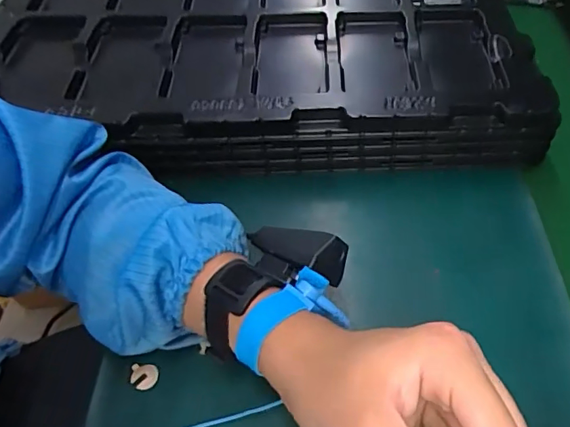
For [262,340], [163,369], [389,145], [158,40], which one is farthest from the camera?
[158,40]

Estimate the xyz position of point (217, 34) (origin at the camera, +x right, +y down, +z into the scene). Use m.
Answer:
(-0.070, -0.191, 0.517)

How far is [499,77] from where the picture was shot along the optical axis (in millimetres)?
438

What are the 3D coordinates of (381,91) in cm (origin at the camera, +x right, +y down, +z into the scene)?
(8.7, -11.1, 42.7)

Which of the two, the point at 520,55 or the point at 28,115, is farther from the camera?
the point at 520,55

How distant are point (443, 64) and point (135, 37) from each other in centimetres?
32.2

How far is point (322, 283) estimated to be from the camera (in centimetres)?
31.0

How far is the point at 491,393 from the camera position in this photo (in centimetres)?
21.0

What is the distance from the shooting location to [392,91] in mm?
425

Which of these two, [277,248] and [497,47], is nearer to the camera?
[277,248]

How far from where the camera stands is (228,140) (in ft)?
1.408

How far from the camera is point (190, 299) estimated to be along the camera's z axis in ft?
1.063

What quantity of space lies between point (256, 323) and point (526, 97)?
0.306 metres

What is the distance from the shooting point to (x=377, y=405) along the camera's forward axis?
219 mm

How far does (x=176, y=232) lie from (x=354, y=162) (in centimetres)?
19.2

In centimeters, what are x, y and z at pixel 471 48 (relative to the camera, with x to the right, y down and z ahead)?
(19.5, -17.3, 47.8)

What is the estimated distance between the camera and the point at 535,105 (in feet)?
1.314

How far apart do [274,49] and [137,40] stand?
0.145 metres

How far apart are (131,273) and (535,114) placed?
13.65 inches

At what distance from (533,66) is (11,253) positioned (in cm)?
45.3

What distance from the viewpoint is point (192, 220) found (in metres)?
0.339

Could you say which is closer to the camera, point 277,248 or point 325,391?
point 325,391

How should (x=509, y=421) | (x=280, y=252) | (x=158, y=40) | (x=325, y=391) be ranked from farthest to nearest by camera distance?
1. (x=158, y=40)
2. (x=280, y=252)
3. (x=325, y=391)
4. (x=509, y=421)
